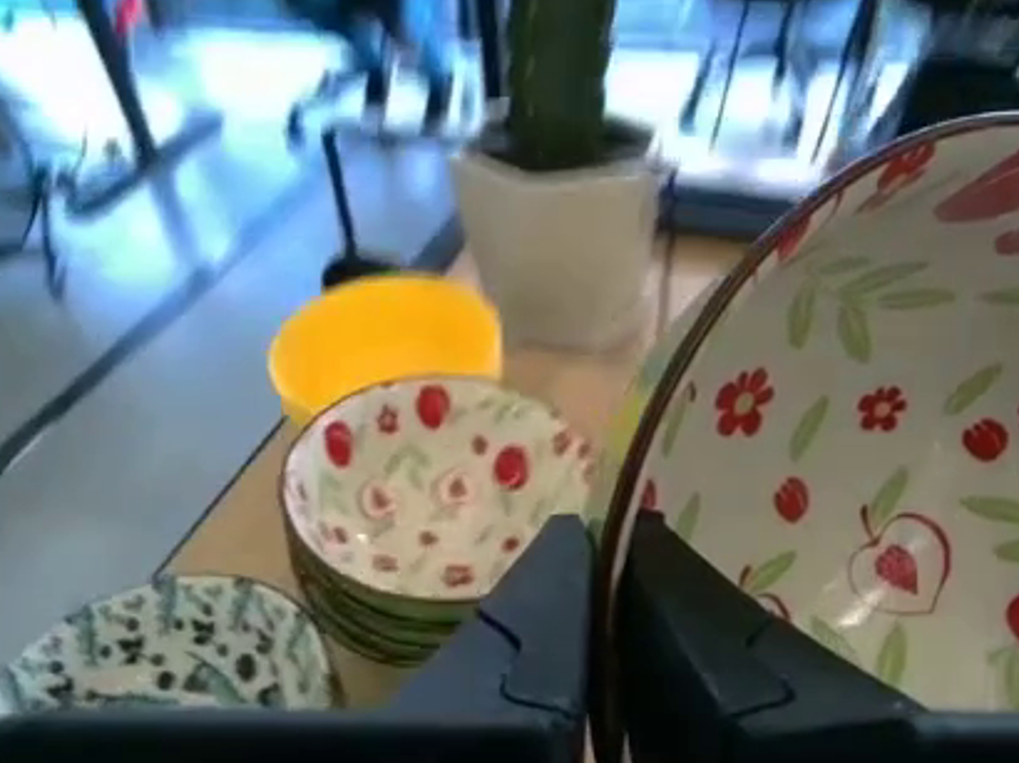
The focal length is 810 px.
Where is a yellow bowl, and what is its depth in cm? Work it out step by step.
Position in the image: (401, 326)
Opposite edges: (270, 366), (495, 314)
Span in the image = sqrt((495 - 270)^2 + (366 - 314)^2) = 231 px
Physical span: about 12.6 cm
Depth = focal length * physical span / span in the image = 810 * 12.6 / 231 = 44.2 cm
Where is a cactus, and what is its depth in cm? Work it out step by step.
Position in the image: (572, 60)
Opposite edges: (511, 62), (605, 65)
Span in the image = sqrt((605 - 511)^2 + (65 - 62)^2) = 94 px
Physical span: about 5.6 cm
Depth = focal length * physical span / span in the image = 810 * 5.6 / 94 = 48.3 cm
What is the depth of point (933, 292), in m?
0.14
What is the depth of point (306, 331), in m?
0.46
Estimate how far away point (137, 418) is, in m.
1.88
